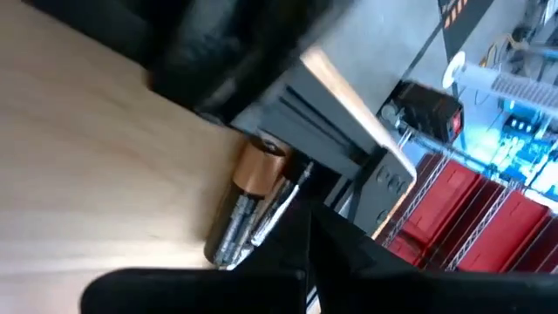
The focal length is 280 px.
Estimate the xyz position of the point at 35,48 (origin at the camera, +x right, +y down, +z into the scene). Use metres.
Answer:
(-0.042, -0.019, 0.048)

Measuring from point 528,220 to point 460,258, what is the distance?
388 millimetres

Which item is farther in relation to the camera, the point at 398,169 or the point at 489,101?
the point at 489,101

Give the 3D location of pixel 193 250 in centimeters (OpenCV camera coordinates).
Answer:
(-3.2, 3.4, 10.4)

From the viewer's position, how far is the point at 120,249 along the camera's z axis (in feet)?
0.269

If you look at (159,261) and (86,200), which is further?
(159,261)

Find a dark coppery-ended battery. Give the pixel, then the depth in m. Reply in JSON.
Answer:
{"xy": [253, 188], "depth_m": 0.095}

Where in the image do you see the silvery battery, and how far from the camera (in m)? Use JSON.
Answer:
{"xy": [261, 228], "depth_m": 0.112}

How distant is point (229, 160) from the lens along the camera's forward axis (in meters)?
0.091

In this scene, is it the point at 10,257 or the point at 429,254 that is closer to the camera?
the point at 10,257

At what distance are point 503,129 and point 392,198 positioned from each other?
4.460 metres

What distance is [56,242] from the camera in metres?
0.068

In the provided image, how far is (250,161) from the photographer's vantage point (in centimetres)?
9.3

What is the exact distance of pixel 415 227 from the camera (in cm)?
163.7

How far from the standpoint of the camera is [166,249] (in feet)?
0.310

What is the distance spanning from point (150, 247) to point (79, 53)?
6.0 cm

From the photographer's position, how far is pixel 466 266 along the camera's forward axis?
149.8 cm

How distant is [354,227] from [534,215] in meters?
1.903

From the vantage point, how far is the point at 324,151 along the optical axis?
9.3cm
